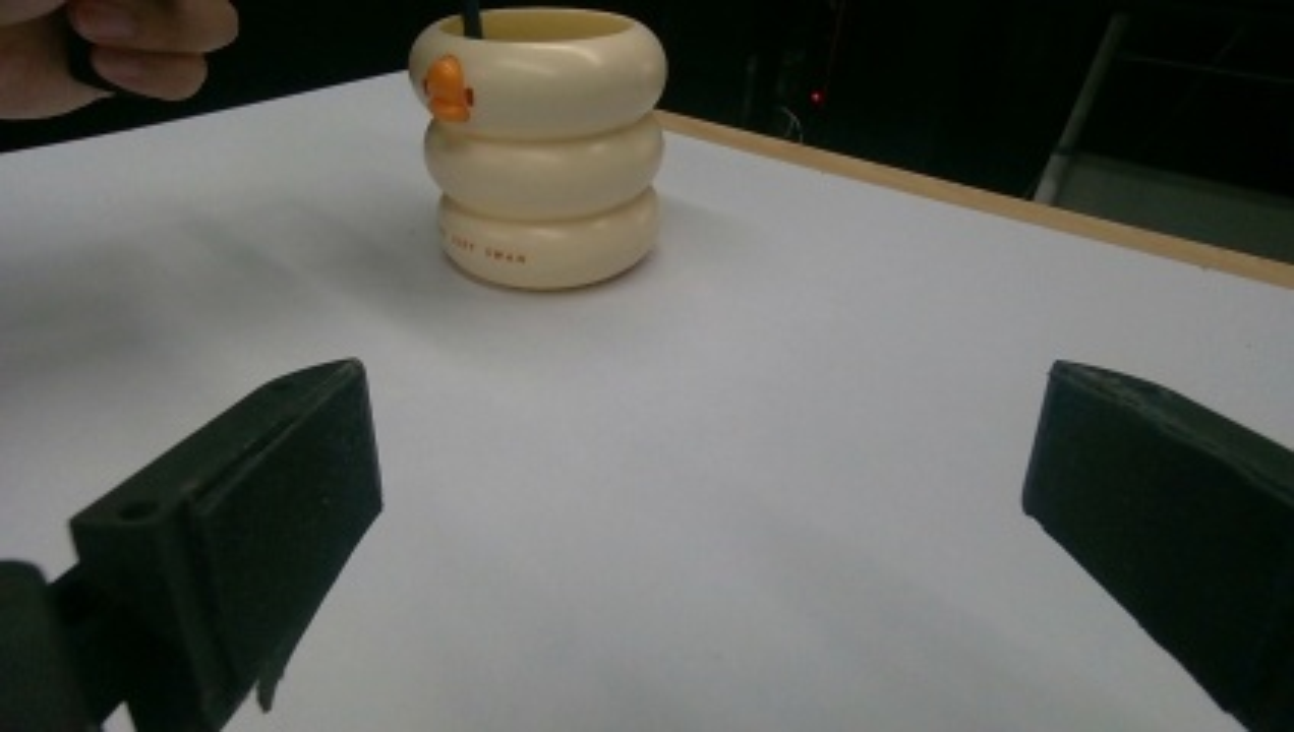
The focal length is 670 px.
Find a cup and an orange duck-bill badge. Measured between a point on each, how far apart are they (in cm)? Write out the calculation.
Cup: at (535, 93), depth ~ 23.2 cm
Orange duck-bill badge: at (447, 86), depth ~ 23.4 cm
Offset across the image ~ 3.2 cm
Depth offset = 23.4 - 23.2 = 0.2 cm
Total distance = sqrt(offset across the image**2 + depth offset**2) = sqrt(3.2**2 + 0.2**2) = 3.2 cm
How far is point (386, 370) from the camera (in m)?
0.241
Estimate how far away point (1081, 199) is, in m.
1.452
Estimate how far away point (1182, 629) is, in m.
0.070
